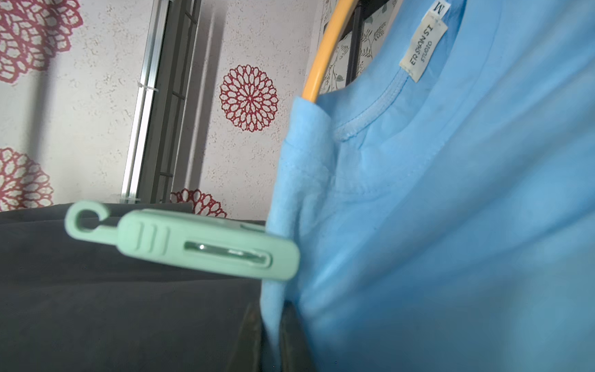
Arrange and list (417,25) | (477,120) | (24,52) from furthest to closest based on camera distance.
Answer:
(24,52) → (417,25) → (477,120)

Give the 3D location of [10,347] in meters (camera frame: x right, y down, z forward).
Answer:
(-0.218, 0.116, 0.155)

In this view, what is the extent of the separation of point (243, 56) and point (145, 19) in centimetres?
22.5

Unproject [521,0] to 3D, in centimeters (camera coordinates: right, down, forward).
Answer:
(10.2, -7.9, 11.4)

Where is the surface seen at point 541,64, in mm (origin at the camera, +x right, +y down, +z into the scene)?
(92, -43, 96)

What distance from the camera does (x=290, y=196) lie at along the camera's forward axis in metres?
0.079

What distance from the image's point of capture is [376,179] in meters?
0.102

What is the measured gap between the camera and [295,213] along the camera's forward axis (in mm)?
79

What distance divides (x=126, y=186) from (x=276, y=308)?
1.726ft

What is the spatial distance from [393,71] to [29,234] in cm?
42.0

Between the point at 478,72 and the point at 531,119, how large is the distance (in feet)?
0.126

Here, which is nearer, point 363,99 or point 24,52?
point 363,99

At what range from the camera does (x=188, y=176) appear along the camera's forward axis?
54.9 centimetres

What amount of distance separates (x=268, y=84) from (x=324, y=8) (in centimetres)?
27.2

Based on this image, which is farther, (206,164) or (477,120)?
(206,164)

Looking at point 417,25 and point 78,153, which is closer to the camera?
point 417,25

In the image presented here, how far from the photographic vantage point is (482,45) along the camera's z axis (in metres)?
0.122

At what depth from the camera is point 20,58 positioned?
38.1cm

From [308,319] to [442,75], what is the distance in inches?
5.00

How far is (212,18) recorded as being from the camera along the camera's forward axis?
537 millimetres

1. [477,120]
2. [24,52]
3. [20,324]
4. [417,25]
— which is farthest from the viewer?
[24,52]

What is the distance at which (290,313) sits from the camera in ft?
0.269

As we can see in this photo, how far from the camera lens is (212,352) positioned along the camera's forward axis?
0.704 ft
